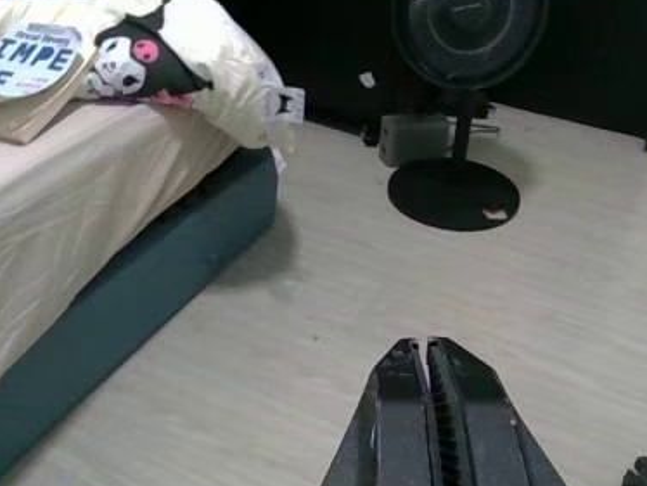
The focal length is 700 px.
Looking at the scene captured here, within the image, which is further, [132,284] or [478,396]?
[132,284]

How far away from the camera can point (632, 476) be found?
1.070 m

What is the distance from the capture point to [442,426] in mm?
83

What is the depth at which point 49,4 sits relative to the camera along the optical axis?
1.159m

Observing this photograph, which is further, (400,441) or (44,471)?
(44,471)

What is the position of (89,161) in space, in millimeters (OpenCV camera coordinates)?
(-326, -112, 1009)

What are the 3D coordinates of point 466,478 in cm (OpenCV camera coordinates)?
(1.6, 2.6, 7.6)

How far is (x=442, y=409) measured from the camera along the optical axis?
0.283ft

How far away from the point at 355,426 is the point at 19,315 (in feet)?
3.113

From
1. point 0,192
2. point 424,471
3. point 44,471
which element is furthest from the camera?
point 44,471

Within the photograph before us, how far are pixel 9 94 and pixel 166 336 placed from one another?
511mm

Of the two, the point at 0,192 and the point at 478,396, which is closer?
the point at 478,396

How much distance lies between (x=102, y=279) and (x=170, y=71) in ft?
1.092

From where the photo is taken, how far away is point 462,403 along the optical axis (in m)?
0.085

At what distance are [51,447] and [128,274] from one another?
0.954 feet

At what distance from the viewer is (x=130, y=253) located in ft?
3.819

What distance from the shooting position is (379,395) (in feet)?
0.287

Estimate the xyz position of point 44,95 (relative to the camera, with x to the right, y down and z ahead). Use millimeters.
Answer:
(-381, -200, 996)

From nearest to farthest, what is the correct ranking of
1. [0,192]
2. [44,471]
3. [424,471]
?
[424,471]
[0,192]
[44,471]

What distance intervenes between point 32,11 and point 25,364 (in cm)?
54.7

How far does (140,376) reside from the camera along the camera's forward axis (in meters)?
1.224

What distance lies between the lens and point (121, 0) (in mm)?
1148

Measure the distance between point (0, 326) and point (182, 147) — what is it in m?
0.400
